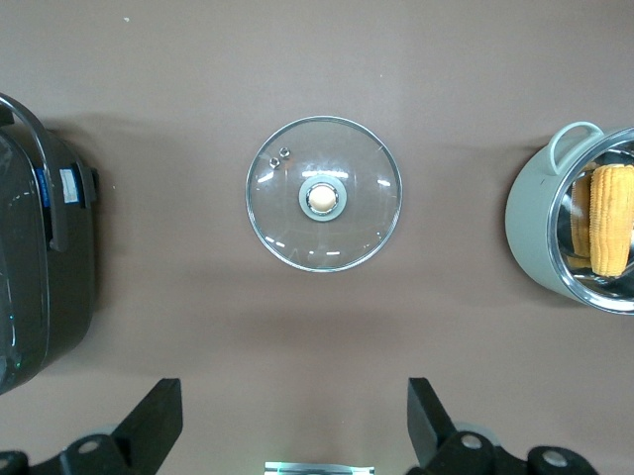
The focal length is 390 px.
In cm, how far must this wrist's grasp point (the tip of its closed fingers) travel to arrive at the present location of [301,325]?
47.3

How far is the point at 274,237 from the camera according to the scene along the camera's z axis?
1.993 ft

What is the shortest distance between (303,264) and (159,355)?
0.948 ft

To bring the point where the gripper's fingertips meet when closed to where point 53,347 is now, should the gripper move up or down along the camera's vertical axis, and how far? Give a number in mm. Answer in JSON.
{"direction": "down", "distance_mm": 77}

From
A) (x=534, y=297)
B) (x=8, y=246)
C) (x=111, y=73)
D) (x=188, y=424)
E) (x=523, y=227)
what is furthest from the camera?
(x=188, y=424)

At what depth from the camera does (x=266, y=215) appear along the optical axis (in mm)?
602

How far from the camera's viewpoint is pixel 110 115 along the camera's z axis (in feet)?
1.898

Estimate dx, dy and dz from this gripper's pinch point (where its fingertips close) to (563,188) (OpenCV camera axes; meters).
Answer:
(0.305, -0.127, 0.297)

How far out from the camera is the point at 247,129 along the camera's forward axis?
0.581 metres

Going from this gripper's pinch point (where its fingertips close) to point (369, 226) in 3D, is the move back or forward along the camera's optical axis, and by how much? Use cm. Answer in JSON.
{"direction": "forward", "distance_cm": 44.0}

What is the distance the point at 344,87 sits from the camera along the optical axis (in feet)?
1.871

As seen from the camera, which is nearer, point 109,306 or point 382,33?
point 382,33

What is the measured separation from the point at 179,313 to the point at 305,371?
0.754 ft

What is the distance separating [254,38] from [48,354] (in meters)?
0.519

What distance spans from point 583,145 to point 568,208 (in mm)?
128

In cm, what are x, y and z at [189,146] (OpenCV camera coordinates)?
(-19.9, -14.5, 58.6)

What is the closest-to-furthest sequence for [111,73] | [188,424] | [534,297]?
[111,73] → [534,297] → [188,424]

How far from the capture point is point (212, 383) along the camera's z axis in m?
0.649

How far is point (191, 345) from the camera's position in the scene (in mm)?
638

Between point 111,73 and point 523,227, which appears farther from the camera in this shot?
point 111,73

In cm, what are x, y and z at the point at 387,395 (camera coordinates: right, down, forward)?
(11.5, 26.1, 65.0)

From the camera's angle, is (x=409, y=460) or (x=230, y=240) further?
(x=409, y=460)

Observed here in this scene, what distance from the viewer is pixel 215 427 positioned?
66.2 centimetres

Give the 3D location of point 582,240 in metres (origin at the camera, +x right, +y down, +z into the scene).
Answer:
(0.388, -0.001, 0.562)

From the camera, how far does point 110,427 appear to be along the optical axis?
2.175ft

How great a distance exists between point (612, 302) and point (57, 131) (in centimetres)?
81.7

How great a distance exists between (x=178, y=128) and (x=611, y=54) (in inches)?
25.65
